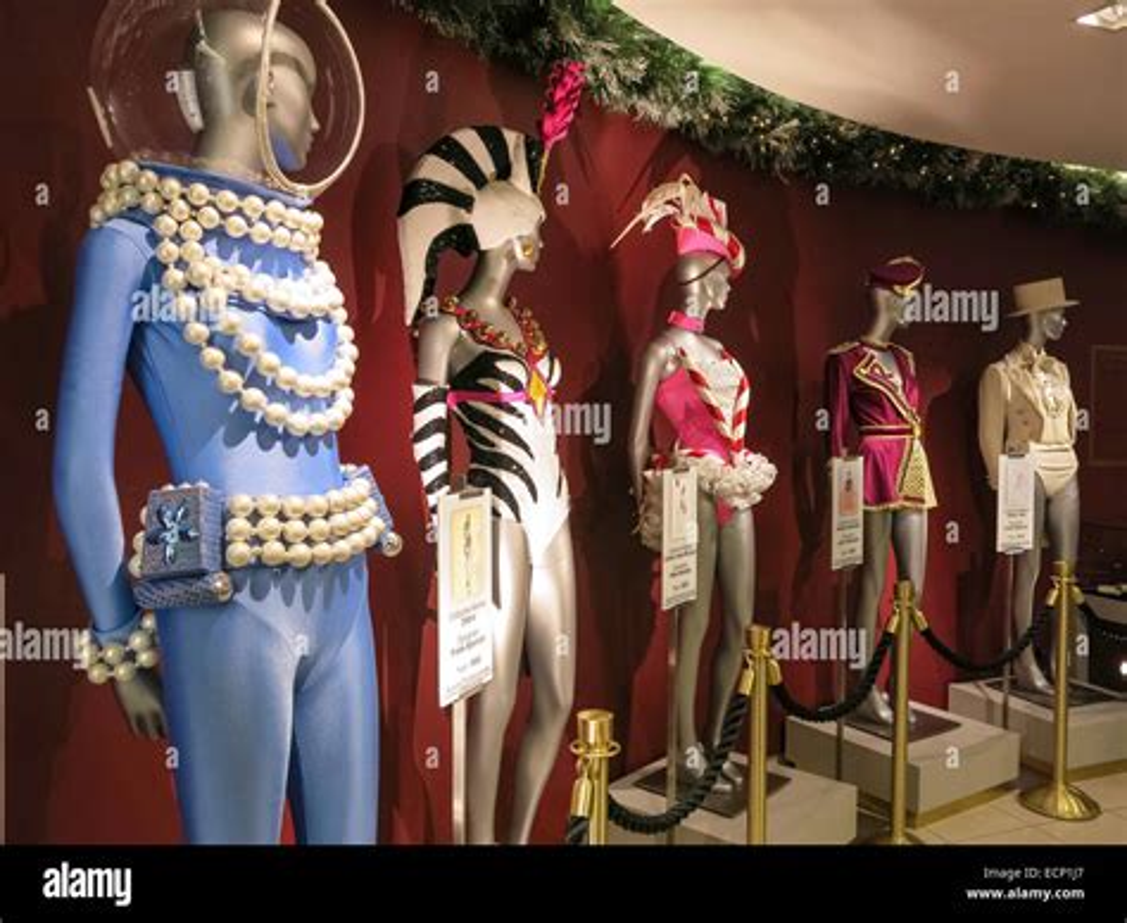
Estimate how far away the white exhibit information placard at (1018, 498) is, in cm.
362.9
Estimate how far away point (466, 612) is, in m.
1.648
